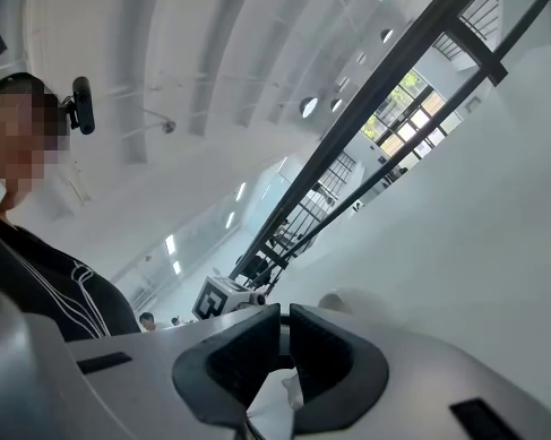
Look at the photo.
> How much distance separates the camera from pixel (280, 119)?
6.09 m.
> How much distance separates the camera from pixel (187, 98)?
3.01 m.
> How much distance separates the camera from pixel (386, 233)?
0.35 m.
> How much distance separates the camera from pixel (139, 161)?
2.98 m.
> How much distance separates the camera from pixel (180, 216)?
3.26 m.
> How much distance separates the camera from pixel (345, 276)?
0.38 m.
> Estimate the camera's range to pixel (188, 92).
2.91 m.
